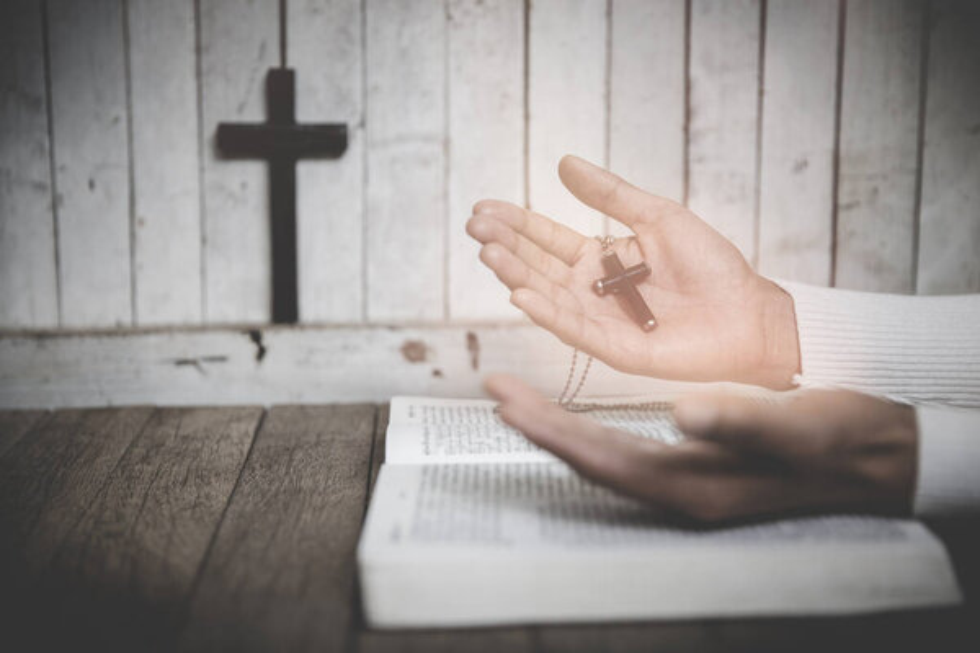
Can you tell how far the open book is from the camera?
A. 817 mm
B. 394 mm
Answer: B. 394 mm
